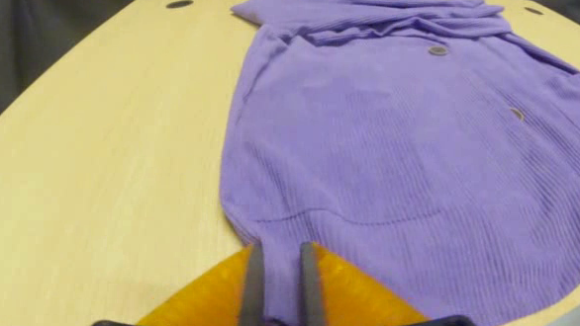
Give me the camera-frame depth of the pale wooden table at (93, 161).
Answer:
Somewhere near 0.241 meters.
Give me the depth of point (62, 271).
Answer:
Somewhere near 0.163 meters.
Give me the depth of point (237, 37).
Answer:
Somewhere near 0.433 meters.
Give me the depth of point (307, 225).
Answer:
Somewhere near 0.193 meters.
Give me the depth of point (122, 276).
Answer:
Somewhere near 0.168 meters.
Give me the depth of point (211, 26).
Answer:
Somewhere near 0.469 meters.
